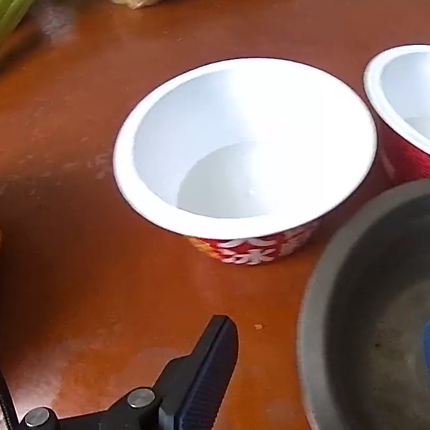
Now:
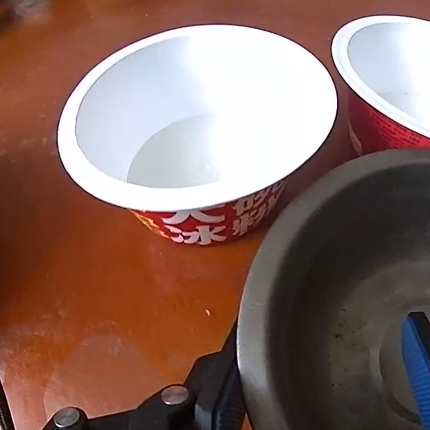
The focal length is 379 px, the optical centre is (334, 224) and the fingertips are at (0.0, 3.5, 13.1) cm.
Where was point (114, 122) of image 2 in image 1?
[163, 150]
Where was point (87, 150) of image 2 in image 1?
[144, 180]
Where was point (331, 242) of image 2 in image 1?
[373, 264]
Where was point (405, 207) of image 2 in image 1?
out of view
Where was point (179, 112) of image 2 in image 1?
[223, 140]
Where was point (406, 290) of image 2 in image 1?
out of view
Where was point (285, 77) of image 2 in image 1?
[322, 108]
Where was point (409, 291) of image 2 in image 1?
out of view
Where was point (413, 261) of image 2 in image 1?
out of view
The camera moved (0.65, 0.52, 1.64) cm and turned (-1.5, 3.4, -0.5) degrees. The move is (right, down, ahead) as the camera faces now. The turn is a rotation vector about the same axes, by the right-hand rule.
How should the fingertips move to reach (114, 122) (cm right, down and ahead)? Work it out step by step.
Same point in image 1: (163, 150)
Lens distortion: too large to triangulate
Depth by eye ~ 14.0 cm
Right of the camera ~ -9.5 cm
Down from the camera ~ -4.4 cm
From the fingertips = (right, down, depth) - fingertips = (-9.5, -4.4, 14.0) - (0.0, 3.5, 13.1) = (-9.5, -7.9, 0.9) cm
Would closing now pinch that exact spot? no
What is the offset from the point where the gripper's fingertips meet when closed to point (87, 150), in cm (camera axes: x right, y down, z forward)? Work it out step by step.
Same point in image 1: (144, 180)
Lens distortion: too large to triangulate
Depth by eye ~ 11.3 cm
Right of the camera ~ -8.8 cm
Down from the camera ~ -2.7 cm
From the fingertips = (right, down, depth) - fingertips = (-8.8, -2.7, 11.3) - (0.0, 3.5, 13.1) = (-8.8, -6.2, -1.8) cm
Would closing now pinch that exact spot? no
